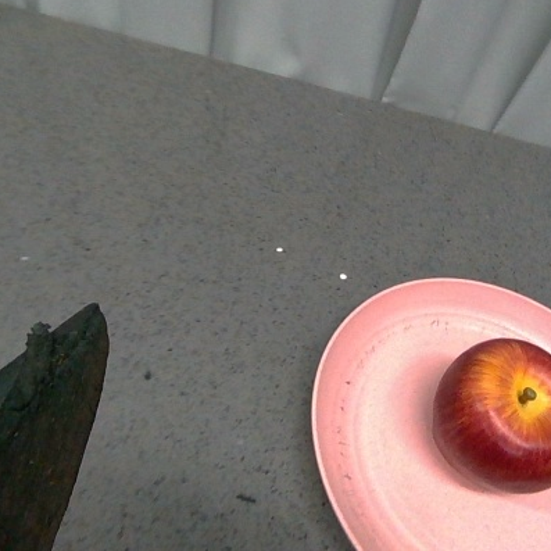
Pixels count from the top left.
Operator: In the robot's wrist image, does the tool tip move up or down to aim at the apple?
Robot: Down.
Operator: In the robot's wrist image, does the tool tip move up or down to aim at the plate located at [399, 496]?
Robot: Down.
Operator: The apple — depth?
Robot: 28.0 centimeters.
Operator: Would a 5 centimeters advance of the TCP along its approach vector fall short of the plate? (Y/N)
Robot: Y.
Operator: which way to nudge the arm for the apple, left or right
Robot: Right.
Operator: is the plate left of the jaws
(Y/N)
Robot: N.
